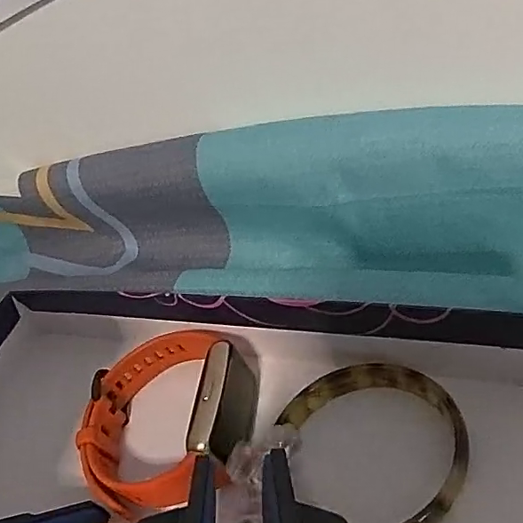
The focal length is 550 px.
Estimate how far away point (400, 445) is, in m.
0.16
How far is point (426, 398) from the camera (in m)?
0.16
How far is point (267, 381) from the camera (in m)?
0.19
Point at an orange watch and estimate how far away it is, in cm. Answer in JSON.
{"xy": [221, 418], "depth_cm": 16.5}
